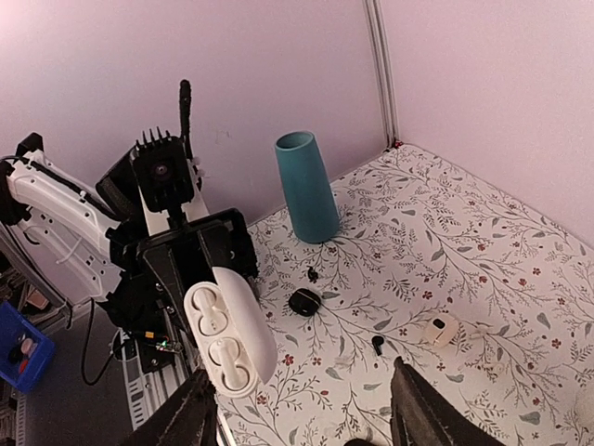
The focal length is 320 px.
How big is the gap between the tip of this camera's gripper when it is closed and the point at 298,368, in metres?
0.397

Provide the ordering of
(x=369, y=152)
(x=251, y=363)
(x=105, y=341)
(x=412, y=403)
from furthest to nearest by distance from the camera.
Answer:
(x=369, y=152) → (x=105, y=341) → (x=251, y=363) → (x=412, y=403)

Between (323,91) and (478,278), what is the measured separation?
0.543 metres

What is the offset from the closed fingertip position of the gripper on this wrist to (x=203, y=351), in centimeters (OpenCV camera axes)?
(-5.0, 1.4, 5.4)

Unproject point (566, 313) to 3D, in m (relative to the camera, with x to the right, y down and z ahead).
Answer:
(0.433, 0.149, 0.368)

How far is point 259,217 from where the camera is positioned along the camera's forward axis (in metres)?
0.807

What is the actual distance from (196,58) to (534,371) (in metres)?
0.797

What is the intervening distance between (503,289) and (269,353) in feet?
1.557

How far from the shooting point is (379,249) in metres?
0.588

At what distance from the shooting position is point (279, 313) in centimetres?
53.7

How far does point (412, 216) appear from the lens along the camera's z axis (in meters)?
0.629

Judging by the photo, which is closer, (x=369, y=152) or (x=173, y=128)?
(x=173, y=128)

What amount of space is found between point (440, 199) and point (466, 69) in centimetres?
28.8

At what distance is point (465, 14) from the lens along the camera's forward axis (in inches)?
18.18

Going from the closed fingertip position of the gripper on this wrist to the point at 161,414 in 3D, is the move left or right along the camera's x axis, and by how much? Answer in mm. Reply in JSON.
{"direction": "left", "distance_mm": 36}

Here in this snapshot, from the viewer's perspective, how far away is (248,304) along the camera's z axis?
0.148m

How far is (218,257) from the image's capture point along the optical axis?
201mm

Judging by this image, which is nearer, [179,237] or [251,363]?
[251,363]

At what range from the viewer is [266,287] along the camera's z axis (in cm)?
58.8

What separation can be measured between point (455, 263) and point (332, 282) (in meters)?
0.225

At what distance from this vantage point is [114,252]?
31.7 cm

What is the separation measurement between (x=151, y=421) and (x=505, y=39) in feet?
2.162

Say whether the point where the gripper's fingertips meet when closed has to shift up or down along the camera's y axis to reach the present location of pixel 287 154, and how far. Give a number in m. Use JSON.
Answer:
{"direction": "up", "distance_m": 0.163}

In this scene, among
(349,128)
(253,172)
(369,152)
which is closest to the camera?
(253,172)

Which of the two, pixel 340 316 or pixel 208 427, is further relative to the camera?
pixel 340 316

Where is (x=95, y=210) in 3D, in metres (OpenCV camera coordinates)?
(-0.239, -0.012, 0.320)

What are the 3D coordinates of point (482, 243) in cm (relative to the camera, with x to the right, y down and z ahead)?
(34.4, 4.3, 52.5)
